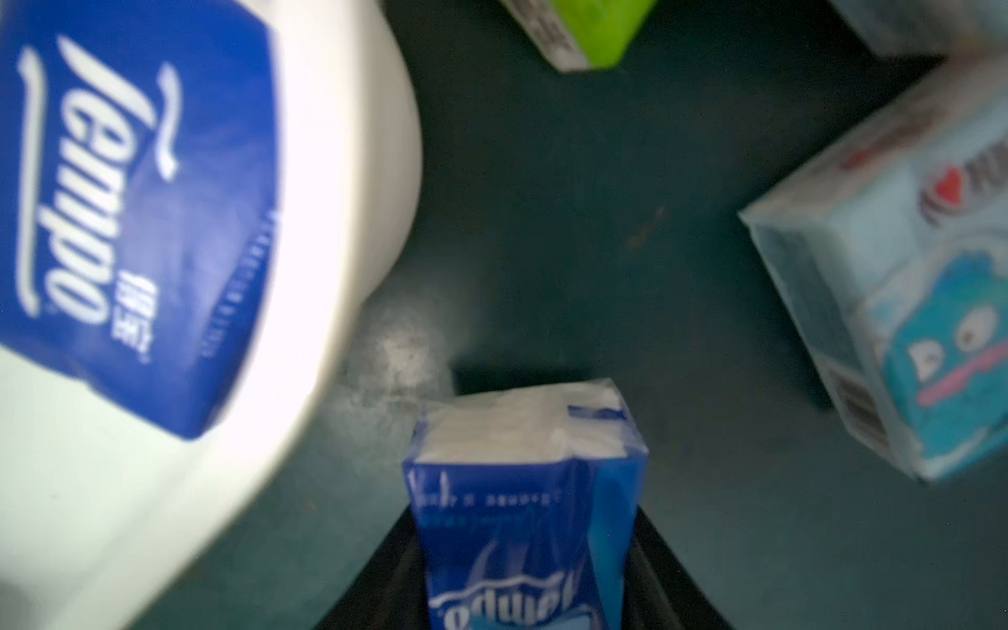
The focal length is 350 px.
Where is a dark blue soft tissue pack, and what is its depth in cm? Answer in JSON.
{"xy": [523, 466], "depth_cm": 6.4}
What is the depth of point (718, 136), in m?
0.089
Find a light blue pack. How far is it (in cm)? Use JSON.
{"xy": [880, 232], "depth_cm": 6.4}
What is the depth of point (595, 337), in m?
0.102
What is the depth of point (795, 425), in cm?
11.0
